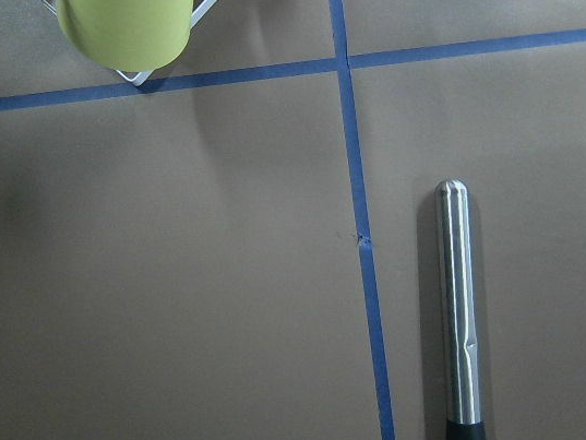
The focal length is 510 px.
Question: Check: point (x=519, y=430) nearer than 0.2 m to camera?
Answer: No

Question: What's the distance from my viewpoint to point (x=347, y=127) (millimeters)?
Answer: 379 mm

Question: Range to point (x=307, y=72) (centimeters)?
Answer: 37.8 cm

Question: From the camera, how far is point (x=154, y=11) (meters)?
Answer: 0.251 m

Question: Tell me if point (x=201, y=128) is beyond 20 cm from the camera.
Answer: Yes

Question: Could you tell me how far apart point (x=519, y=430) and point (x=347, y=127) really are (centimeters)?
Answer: 26.2 cm

